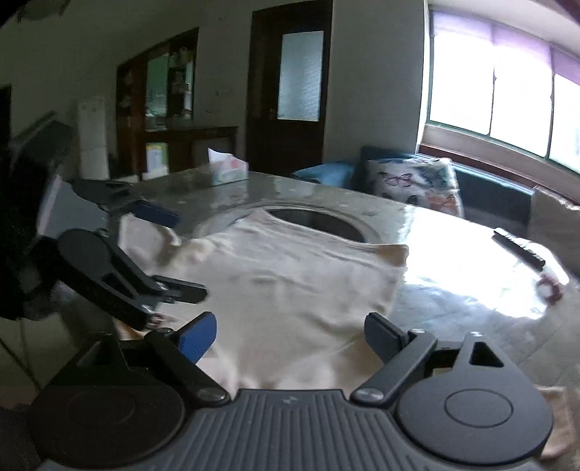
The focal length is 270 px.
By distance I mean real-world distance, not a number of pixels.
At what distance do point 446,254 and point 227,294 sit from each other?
0.36 m

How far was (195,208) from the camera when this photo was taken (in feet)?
1.72

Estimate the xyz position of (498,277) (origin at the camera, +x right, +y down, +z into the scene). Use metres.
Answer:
(0.346, 0.043, 0.349)

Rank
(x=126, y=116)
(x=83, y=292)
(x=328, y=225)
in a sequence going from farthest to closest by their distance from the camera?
(x=126, y=116) → (x=328, y=225) → (x=83, y=292)

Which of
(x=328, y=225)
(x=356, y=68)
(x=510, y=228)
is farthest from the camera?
(x=356, y=68)

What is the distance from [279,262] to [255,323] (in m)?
0.12

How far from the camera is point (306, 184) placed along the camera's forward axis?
2.441ft

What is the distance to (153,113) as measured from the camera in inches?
144.98

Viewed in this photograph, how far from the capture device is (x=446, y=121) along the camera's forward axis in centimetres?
210.0

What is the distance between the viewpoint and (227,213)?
20.15 inches

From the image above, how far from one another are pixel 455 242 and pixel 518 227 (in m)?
1.58

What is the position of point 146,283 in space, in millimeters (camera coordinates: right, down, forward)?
(-102, 22, 172)

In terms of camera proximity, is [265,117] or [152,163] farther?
[152,163]

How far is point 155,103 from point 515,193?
486.1cm

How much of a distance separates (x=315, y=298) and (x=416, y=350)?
211 millimetres

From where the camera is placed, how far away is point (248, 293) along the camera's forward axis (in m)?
0.29

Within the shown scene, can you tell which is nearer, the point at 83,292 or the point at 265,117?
the point at 83,292

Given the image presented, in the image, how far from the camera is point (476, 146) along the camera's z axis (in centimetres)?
192.1

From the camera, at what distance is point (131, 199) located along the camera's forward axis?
23.7 centimetres

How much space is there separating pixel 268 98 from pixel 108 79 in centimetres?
328.5

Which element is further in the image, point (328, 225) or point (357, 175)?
point (357, 175)

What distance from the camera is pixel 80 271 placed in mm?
134

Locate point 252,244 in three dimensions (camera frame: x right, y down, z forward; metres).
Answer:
(-0.057, -0.012, 0.402)
